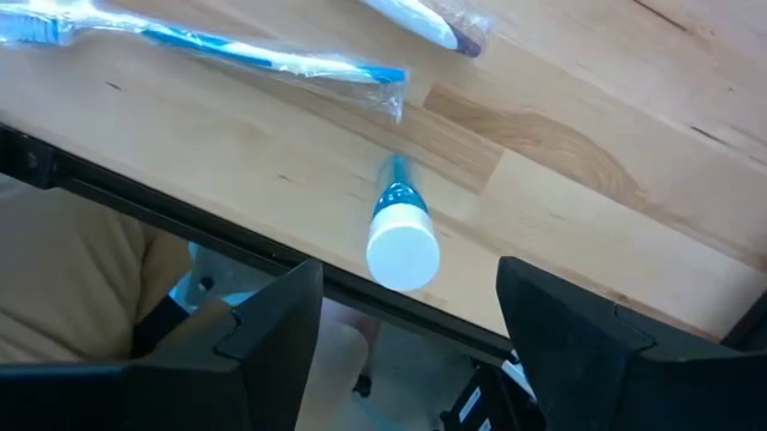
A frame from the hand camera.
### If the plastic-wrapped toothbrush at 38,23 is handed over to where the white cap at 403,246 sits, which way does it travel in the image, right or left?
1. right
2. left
1

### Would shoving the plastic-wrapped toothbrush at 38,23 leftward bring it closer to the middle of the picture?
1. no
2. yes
1

